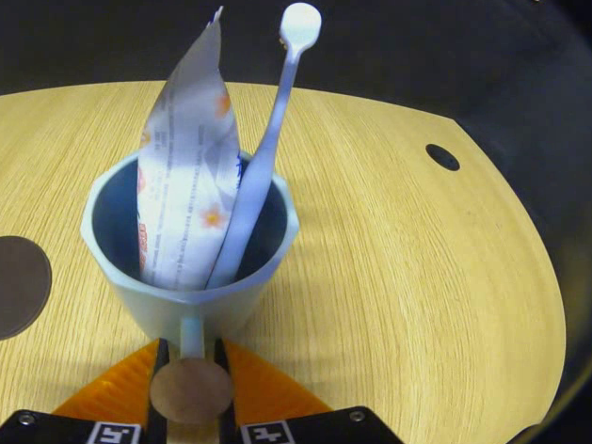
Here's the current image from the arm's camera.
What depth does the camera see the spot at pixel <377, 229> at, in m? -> 0.251 metres.
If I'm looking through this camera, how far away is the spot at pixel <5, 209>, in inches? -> 6.4 inches.
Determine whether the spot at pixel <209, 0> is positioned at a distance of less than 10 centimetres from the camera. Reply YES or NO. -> NO.
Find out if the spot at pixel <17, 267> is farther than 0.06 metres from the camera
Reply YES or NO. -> YES.
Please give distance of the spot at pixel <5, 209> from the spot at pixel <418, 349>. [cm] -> 34.9 centimetres.
